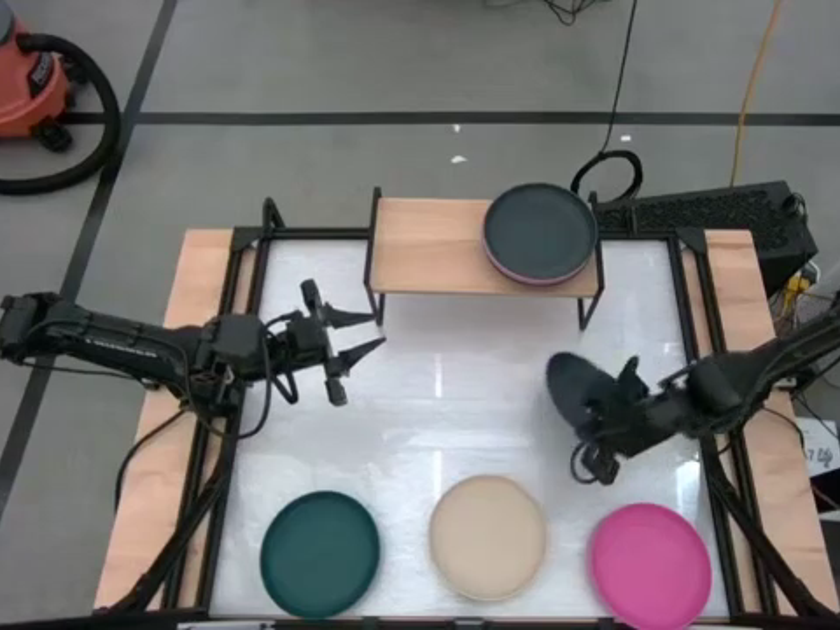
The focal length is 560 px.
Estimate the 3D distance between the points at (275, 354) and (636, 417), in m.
0.476
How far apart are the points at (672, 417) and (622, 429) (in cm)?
6.1
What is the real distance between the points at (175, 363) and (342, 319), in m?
0.225
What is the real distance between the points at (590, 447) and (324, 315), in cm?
41.5
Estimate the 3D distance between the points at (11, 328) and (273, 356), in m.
0.346
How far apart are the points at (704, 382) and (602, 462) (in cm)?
17.3
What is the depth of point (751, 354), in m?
0.667
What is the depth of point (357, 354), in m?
0.789
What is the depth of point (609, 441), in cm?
78.4
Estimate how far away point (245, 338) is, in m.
0.690
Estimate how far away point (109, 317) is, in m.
0.739
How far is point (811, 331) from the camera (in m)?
0.658
